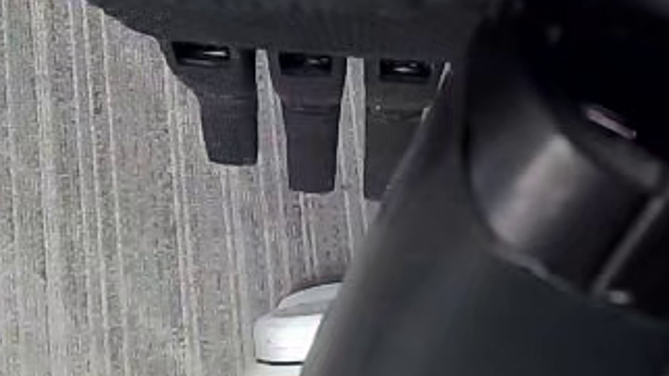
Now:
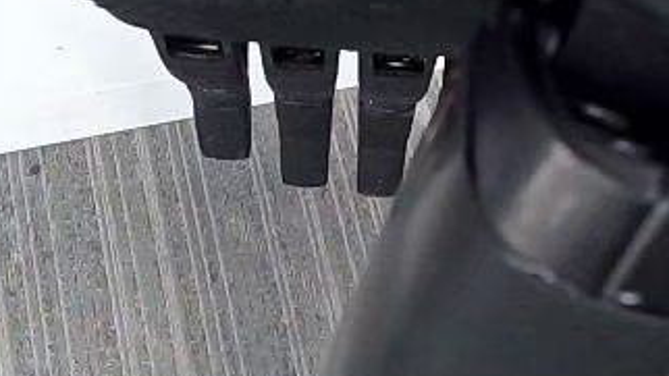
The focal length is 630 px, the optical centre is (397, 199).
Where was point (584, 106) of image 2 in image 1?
on the gripper
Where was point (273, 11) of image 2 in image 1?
on the gripper
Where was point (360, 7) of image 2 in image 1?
on the gripper
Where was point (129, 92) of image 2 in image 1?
out of view
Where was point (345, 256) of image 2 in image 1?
hidden
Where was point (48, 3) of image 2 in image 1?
out of view
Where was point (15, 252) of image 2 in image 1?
out of view
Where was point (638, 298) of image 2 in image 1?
on the gripper
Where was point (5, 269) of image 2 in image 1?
out of view
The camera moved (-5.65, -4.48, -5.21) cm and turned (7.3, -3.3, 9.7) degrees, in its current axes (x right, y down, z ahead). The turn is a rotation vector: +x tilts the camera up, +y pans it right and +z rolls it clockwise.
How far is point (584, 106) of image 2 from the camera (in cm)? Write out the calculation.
In image 1: it moves with the camera, so can't triangulate
Depth ≈ 5.5 cm
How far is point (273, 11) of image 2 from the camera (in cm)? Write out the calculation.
In image 1: it moves with the camera, so can't triangulate
Depth ≈ 7.1 cm
